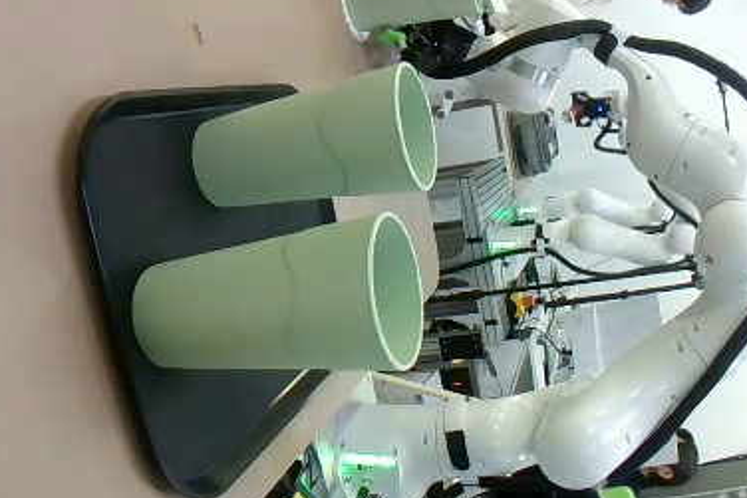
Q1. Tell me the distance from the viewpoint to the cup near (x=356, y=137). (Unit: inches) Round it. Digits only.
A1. 17

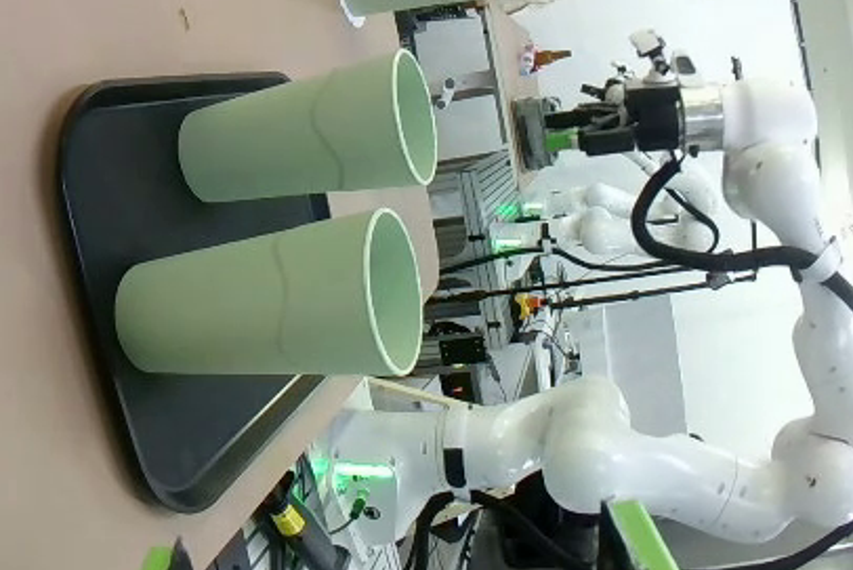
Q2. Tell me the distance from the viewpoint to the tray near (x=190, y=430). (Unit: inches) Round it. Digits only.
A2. 18

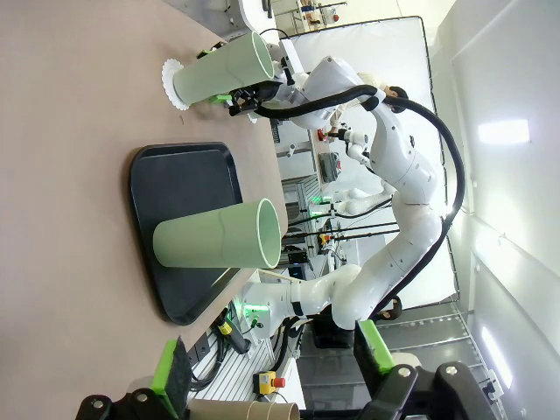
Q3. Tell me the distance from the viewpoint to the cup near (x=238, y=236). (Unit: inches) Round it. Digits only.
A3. 14

